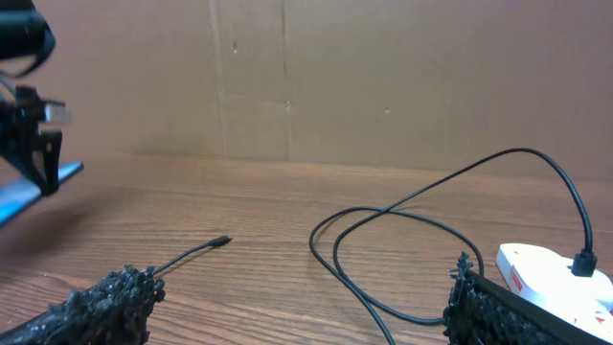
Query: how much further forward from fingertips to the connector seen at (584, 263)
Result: 13.4 cm
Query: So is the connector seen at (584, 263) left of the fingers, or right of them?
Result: right
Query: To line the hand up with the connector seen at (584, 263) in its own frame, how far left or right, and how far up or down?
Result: right 23.6 cm; down 10.8 cm
